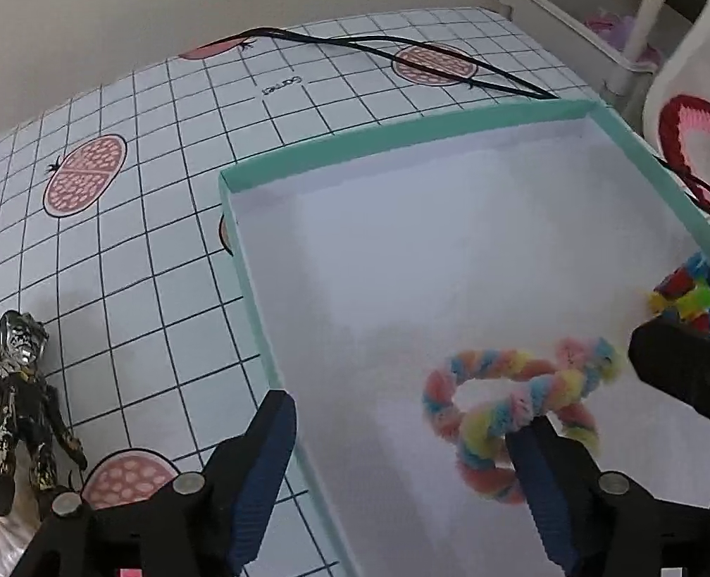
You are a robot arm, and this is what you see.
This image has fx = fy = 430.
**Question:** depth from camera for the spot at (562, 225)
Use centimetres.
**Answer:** Roughly 20.7 centimetres.

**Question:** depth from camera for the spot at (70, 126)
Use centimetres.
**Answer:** Roughly 26.1 centimetres.

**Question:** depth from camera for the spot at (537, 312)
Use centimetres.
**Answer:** Roughly 18.2 centimetres.

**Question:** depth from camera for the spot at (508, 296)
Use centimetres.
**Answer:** Roughly 18.6 centimetres.

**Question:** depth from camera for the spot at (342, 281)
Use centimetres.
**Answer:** Roughly 19.0 centimetres.

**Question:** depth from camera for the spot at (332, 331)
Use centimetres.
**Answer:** Roughly 17.9 centimetres.

